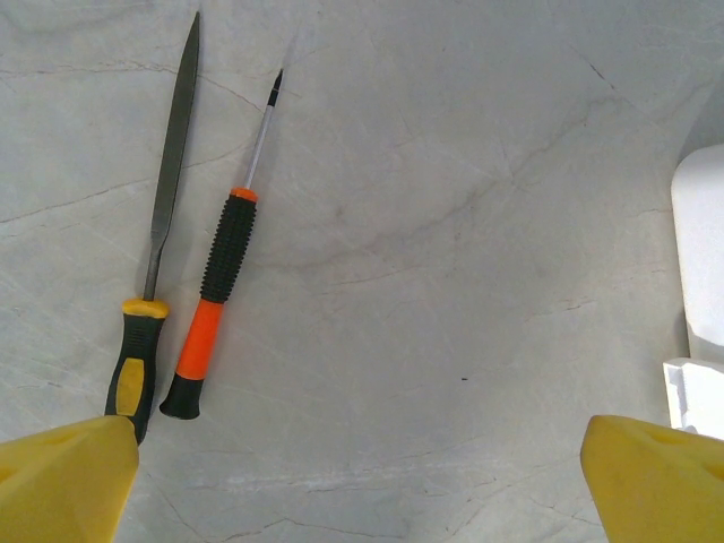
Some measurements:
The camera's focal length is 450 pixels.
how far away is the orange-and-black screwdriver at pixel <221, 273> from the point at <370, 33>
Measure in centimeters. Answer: Best guess: 11.9 centimeters.
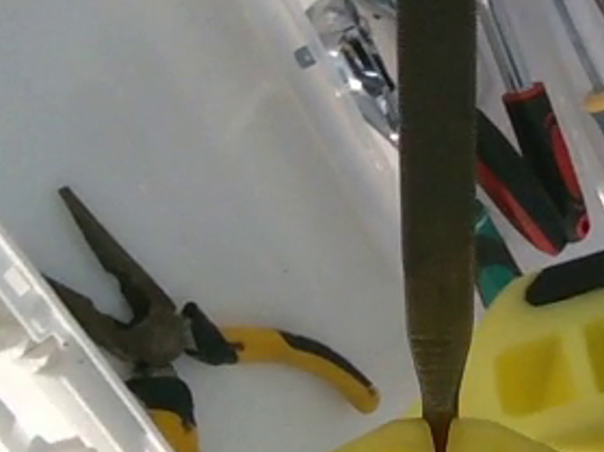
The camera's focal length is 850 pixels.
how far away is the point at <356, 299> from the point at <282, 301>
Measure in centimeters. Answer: Best guess: 3.9 centimeters.
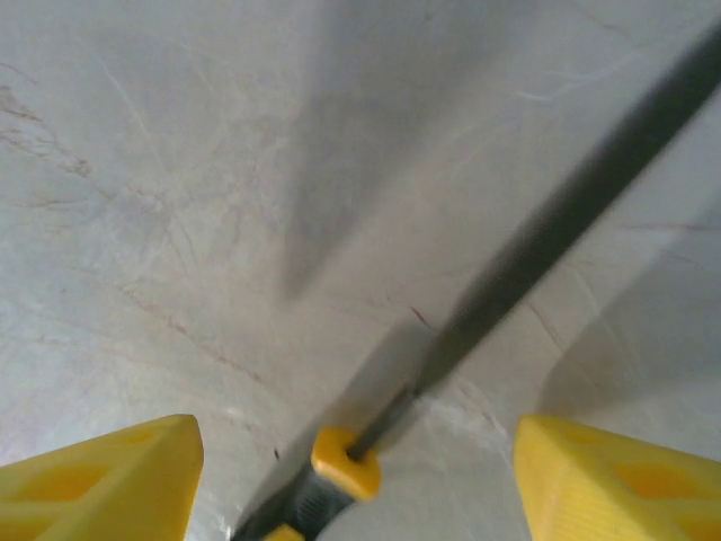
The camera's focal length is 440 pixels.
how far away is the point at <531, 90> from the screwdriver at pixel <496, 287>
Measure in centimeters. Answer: Best guess: 3.6 centimeters.
